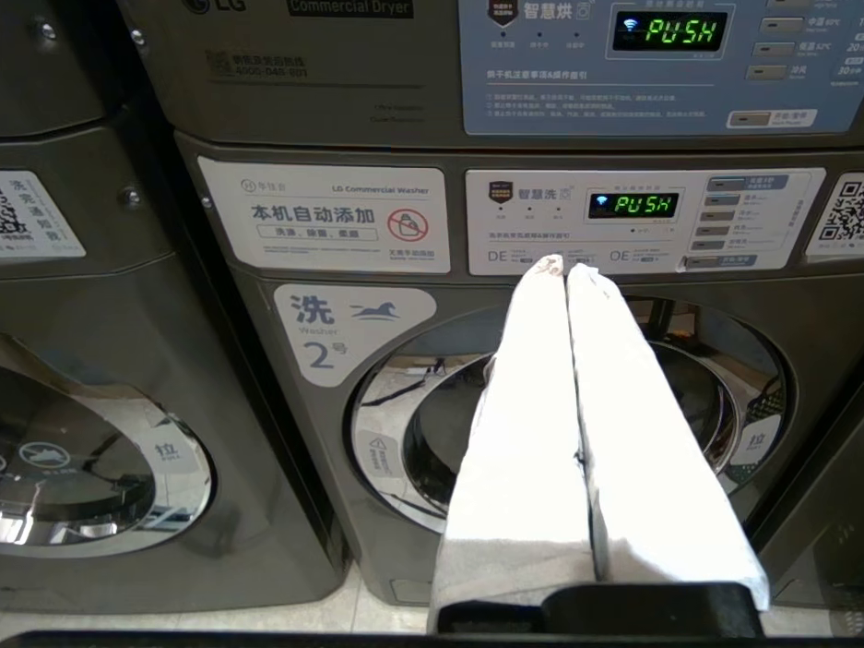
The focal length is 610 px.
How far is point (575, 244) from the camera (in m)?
0.50
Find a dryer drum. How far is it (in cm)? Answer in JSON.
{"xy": [424, 386], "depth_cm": 64.9}
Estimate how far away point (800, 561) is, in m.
1.01
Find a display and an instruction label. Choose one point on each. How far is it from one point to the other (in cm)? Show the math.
Display: at (650, 30), depth: about 37.7 cm
Instruction label: at (313, 217), depth: about 48.0 cm
Offset in the image plane: about 26.3 cm
Depth offset = 48.0 - 37.7 = 10.3 cm
Straight-line distance = sqrt(offset in the image plane^2 + depth offset^2) = sqrt(26.3^2 + 10.3^2) = 28.2 cm
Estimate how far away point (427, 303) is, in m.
0.55
